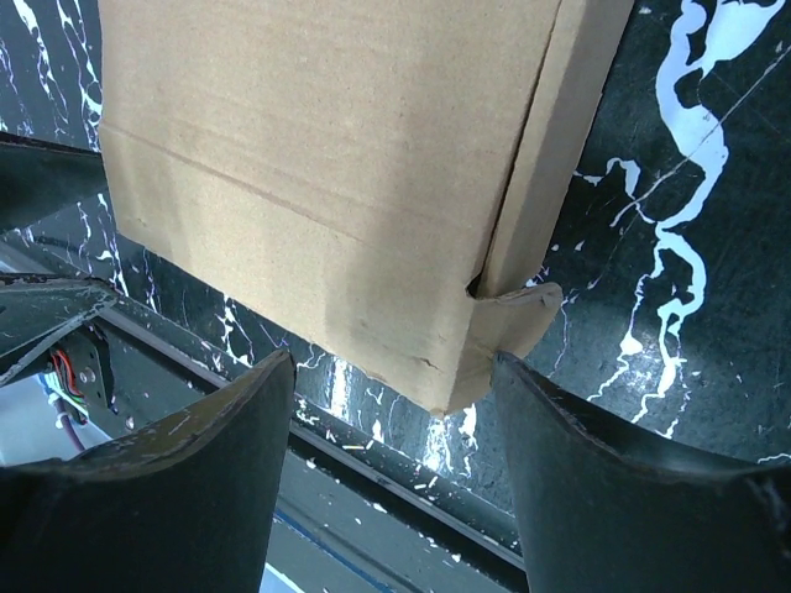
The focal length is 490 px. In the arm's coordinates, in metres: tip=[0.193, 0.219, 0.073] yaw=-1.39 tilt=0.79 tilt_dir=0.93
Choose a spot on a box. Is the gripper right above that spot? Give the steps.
Box: pixel (355, 166)
Going straight down, the gripper lands at: (400, 360)
Offset right in the picture ≈ -0.013 m
Offset up in the picture ≈ 0.058 m
Picture right, in the arm's axes = (cos(yaw), sin(yaw)) = (cos(-1.39), sin(-1.39)) = (0.180, -0.984)
Picture up, in the arm's axes = (-sin(yaw), cos(yaw)) = (0.984, 0.180)
Move = offset right * picture right + offset up * picture up = -0.013 * (0.180, -0.984) + 0.058 * (0.984, 0.180) = (0.055, 0.023) m
New position = tip + move = (0.193, 0.219) + (0.055, 0.023) = (0.248, 0.242) m
Distance to move = sqrt(0.055^2 + 0.023^2) = 0.060 m
Lined up (within 0.02 m)? 0.060 >= 0.02, so no
